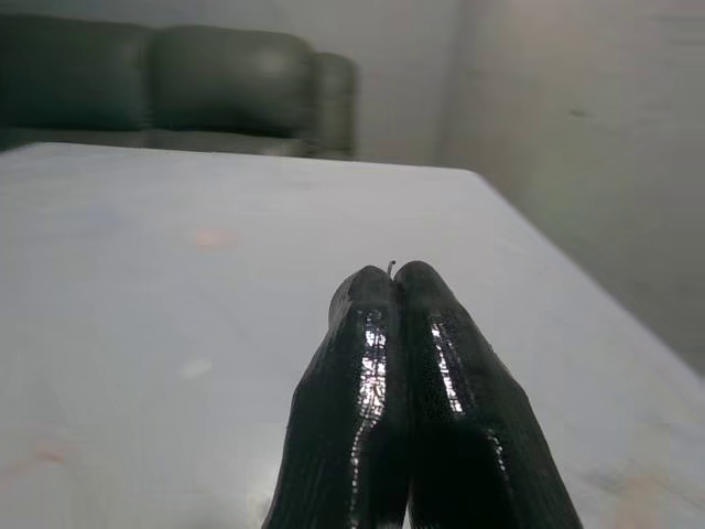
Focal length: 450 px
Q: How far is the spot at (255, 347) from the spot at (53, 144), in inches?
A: I get 35.1 inches.
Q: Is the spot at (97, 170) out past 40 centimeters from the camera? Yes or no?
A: Yes.
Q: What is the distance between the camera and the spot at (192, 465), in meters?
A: It's 0.198 meters away.
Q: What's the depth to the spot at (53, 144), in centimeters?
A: It's roughly 91.8 centimeters from the lens.
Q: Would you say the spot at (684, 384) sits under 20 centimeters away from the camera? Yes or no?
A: No.
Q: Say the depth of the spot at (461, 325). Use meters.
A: Maybe 0.071 meters.
